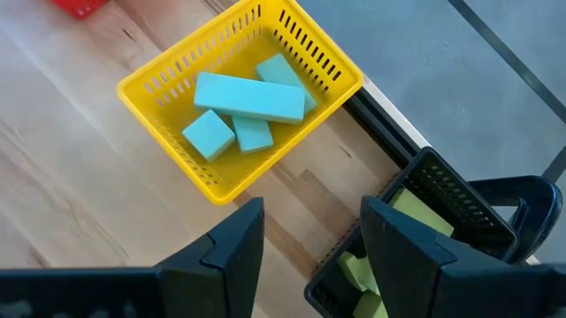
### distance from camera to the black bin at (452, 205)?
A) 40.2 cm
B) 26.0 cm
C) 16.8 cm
B)

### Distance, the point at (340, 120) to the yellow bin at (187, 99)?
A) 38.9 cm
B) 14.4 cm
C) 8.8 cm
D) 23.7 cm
B)

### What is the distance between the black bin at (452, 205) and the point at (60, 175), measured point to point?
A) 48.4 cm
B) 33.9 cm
B)

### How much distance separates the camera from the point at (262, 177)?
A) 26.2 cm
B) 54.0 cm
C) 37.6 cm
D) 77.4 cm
A)

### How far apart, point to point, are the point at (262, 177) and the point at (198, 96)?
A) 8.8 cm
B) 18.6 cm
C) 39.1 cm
A)

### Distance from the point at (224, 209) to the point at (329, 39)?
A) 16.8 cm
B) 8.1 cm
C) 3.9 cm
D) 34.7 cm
A)

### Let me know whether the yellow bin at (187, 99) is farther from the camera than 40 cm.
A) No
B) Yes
A)

